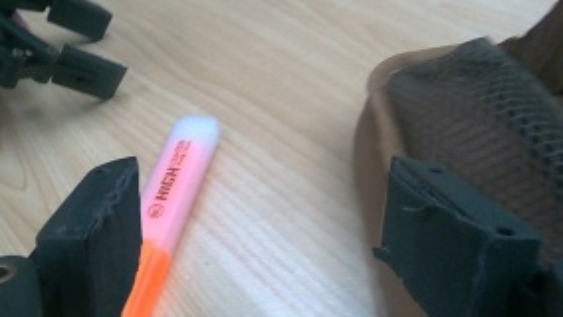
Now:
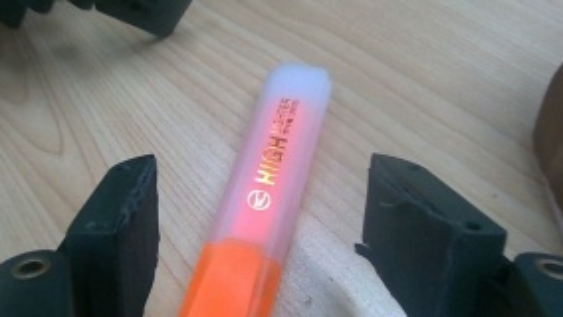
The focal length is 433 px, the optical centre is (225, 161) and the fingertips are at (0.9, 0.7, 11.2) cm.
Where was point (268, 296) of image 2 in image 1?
[158, 274]
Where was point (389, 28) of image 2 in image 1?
[272, 85]
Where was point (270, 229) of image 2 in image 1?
[162, 230]
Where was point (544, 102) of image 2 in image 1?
[355, 134]
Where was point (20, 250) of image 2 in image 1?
out of view
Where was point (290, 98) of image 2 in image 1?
[186, 139]
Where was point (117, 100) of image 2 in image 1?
[69, 147]
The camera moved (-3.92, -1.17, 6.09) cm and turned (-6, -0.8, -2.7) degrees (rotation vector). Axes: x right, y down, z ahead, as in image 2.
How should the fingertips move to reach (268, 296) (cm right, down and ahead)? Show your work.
Same point in image 1: (158, 274)
Lens distortion: small
Without the rotation = (158, 274) rotated by (6, 0.8, 2.7) degrees = (161, 223)
Disparity in x = 161 - 268 = -107 px
Pixels from centre = 161 - 225 = -64 px
Depth = (focal length × move right - pixels from centre × move ahead) / disparity = (433 × (-3.92) - (-64) × 6.09) / (-107) = (-1697.36 - (-389.76)) / (-107) = -1307.6 / (-107) = 12.2 cm
Right of the camera = (x - centre x) × depth / focal length = (268 - 225) × 12.2 / 433 = 1.2 cm
Down from the camera = (y - centre y) × depth / focal length = (296 - 161) × 12.2 / 433 = 3.8 cm
From the fingertips = (right, down, depth) - fingertips = (1.2, 3.8, 12.2) - (0.9, 0.7, 11.2) = (0.3, 3.1, 1.0) cm
Would the fingertips close on that exact spot? no
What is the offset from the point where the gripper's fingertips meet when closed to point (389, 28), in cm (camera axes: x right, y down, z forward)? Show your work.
Same point in image 1: (272, 85)
Lens distortion: small
Without the rotation = (272, 85) rotated by (6, 0.8, 2.7) degrees = (284, 40)
Disparity in x = 284 - 389 = -105 px
Pixels from centre = 284 - 225 = 59 px
Depth = (focal length × move right - pixels from centre × move ahead) / disparity = (433 × (-3.92) - 59 × 6.09) / (-105) = (-1697.36 - 359.31) / (-105) = -2056.67 / (-105) = 19.6 cm
Right of the camera = (x - centre x) × depth / focal length = (389 - 225) × 19.6 / 433 = 7.4 cm
Down from the camera = (y - centre y) × depth / focal length = (28 - 161) × 19.6 / 433 = -6.0 cm
From the fingertips = (right, down, depth) - fingertips = (7.4, -6.0, 19.6) - (0.9, 0.7, 11.2) = (6.5, -6.7, 8.4) cm
Would the fingertips close on that exact spot? no
